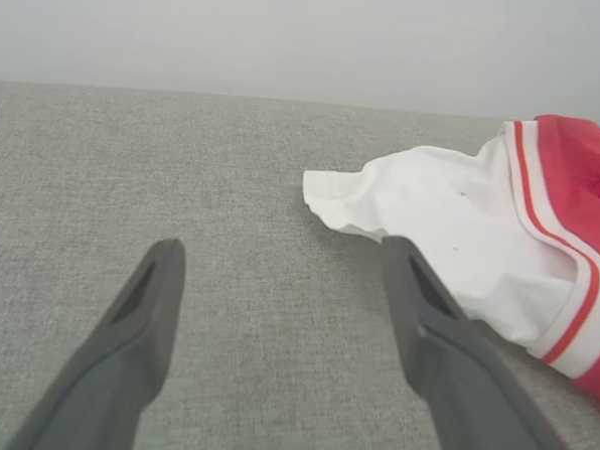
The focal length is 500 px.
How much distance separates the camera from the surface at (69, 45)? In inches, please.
18.4 in
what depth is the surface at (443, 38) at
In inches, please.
21.4 in
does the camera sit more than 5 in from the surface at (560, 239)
Yes
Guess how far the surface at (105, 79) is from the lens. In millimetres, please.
496 mm
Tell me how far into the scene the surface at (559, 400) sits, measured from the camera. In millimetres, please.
197 mm
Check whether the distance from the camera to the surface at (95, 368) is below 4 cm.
No
